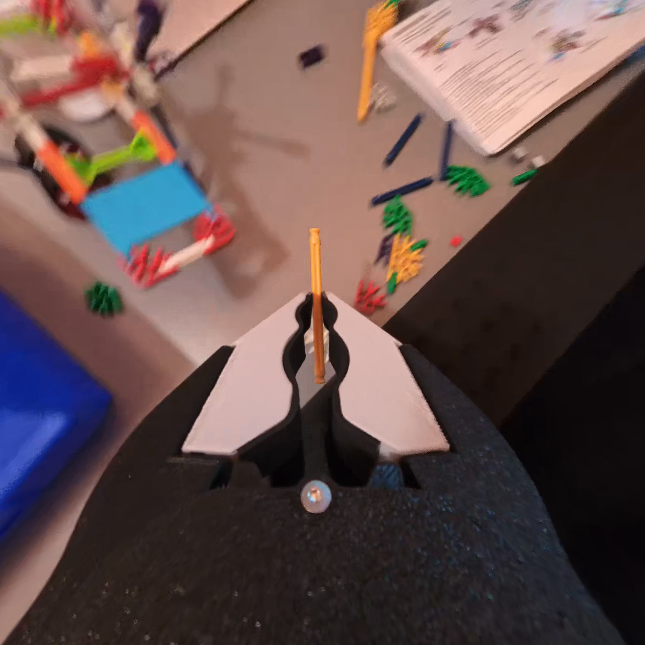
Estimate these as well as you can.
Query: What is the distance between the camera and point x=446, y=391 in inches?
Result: 3.1 inches
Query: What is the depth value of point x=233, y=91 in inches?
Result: 9.6 inches
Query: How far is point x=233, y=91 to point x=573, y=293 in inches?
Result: 12.7 inches
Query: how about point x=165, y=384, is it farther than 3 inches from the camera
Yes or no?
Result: yes
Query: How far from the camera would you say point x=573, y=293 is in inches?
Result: 7.4 inches
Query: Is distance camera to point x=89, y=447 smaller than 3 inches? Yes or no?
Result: no
